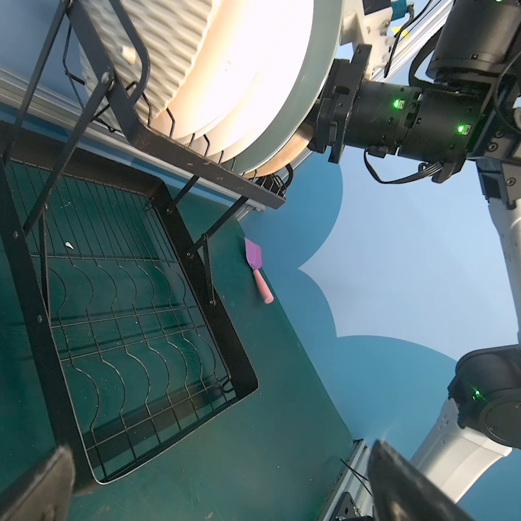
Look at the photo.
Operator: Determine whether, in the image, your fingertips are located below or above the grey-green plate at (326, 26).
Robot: below
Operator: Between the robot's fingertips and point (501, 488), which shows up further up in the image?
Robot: the robot's fingertips
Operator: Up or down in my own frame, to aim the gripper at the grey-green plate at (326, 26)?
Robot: up
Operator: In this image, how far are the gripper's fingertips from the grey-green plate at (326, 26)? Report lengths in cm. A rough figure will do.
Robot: 30cm
